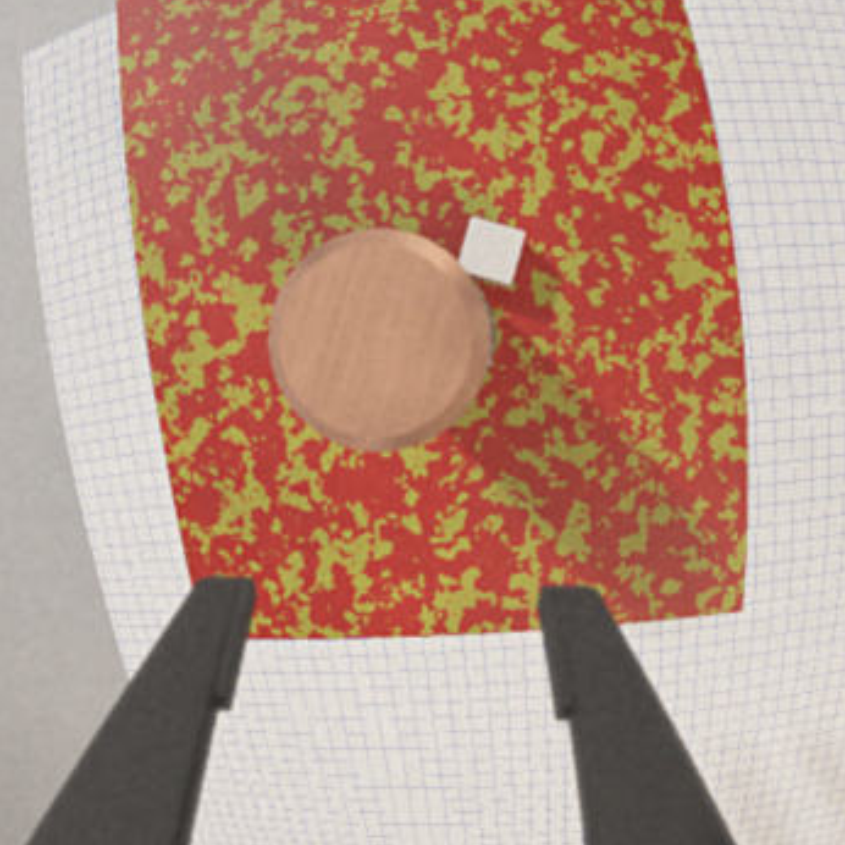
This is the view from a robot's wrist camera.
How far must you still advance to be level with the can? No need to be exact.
7 cm
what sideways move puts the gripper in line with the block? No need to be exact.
3 cm right
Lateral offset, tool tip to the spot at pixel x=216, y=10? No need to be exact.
9 cm left
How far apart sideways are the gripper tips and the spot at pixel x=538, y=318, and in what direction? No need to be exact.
6 cm right
